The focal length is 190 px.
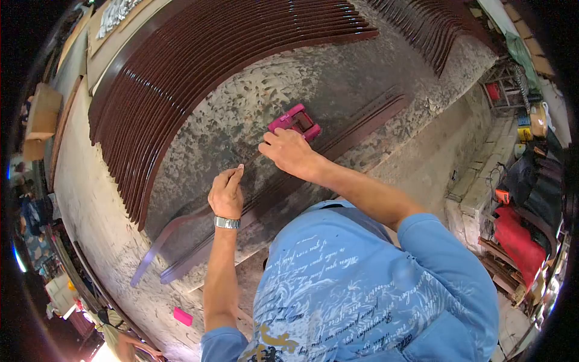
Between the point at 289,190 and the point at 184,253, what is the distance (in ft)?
1.488

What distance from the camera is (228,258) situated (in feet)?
1.241

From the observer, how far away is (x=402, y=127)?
1.641 feet

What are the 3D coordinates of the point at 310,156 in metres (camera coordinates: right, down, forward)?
(0.036, -0.068, 0.373)

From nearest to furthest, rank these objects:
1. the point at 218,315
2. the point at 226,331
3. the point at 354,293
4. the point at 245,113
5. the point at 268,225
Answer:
the point at 354,293
the point at 226,331
the point at 218,315
the point at 245,113
the point at 268,225

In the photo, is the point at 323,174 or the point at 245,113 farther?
the point at 245,113

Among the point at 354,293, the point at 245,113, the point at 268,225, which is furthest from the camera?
the point at 268,225

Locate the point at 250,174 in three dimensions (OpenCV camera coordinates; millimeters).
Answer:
(-125, -45, 528)

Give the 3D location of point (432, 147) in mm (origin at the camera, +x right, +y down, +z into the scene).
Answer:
(1202, -366, 1228)

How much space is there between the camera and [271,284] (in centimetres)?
27.0

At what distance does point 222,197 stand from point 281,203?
20.1cm

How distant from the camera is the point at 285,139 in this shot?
36.6cm

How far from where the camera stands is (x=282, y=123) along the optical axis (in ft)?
1.521

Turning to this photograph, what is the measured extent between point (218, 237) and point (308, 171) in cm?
24.9

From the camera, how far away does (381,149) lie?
515 millimetres

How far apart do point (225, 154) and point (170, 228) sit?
0.348 meters

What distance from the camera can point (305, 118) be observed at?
471 millimetres

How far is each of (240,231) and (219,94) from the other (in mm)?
429

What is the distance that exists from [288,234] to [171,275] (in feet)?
1.996

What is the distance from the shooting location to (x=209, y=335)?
0.759 feet

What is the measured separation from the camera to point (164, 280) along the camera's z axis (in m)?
0.591

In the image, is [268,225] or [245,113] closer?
[245,113]

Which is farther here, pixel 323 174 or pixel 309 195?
pixel 309 195
